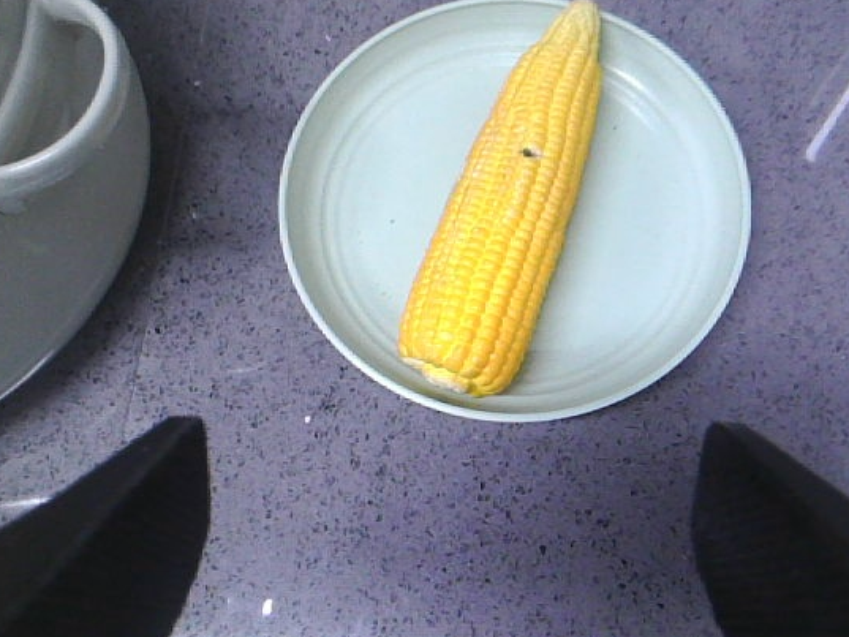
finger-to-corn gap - 6.7 inches
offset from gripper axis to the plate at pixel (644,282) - 3.1 inches to the right, then 1.9 inches down
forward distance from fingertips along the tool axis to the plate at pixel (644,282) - 8.3 inches
